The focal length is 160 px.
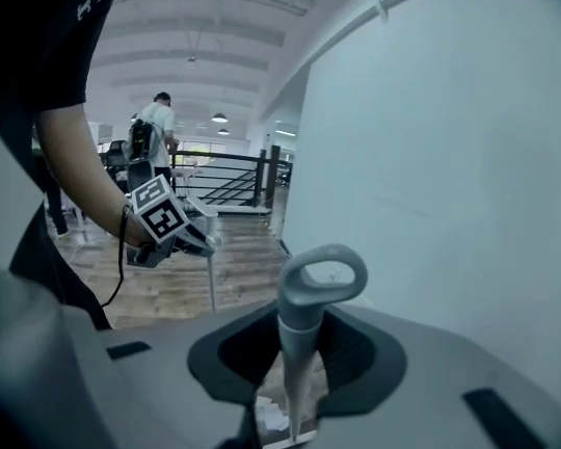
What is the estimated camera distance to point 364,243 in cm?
69.4

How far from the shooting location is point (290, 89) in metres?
1.804

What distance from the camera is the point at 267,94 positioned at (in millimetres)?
2773

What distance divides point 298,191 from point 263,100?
3.161 m

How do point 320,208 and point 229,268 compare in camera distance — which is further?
point 229,268

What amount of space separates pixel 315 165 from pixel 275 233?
132.2 cm

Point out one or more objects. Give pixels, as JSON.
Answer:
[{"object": "person", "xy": [157, 121]}]

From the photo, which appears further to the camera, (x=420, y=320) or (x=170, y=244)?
(x=420, y=320)

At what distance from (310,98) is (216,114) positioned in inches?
177.10

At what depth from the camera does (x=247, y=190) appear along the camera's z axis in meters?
2.953

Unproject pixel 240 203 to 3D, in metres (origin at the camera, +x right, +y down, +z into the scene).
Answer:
(-0.792, -0.416, 3.068)

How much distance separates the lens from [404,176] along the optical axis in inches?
18.91

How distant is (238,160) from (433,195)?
285.3cm

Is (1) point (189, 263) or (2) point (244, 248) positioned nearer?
(1) point (189, 263)

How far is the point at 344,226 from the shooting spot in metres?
0.834

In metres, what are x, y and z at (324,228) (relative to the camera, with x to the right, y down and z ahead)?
(0.297, 0.026, 1.030)

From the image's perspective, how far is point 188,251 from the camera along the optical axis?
0.950 feet

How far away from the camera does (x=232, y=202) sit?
9.881 feet
